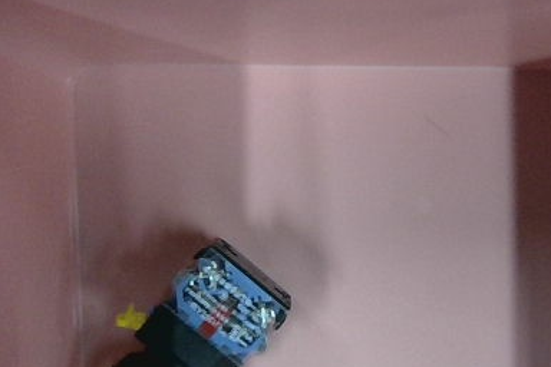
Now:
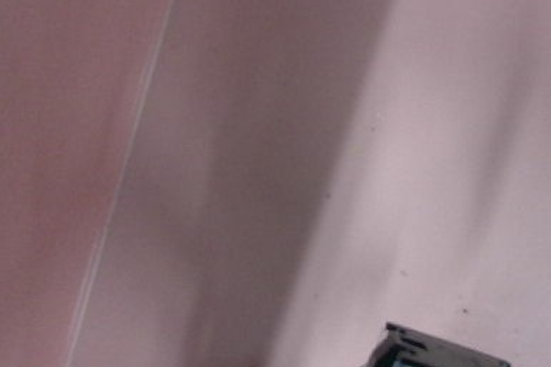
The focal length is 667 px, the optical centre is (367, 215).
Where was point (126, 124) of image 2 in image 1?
out of view
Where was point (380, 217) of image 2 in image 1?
out of view
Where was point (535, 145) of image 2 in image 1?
[390, 282]
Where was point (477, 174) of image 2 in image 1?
[353, 319]
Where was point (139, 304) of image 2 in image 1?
out of view
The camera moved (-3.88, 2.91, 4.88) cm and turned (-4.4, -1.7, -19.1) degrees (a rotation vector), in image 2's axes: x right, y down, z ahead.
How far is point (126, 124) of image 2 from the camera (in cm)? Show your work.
In image 1: out of view, so can't triangulate
Depth ≈ 18.7 cm
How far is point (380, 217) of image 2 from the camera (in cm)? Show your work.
In image 1: out of view, so can't triangulate
Depth ≈ 19.5 cm
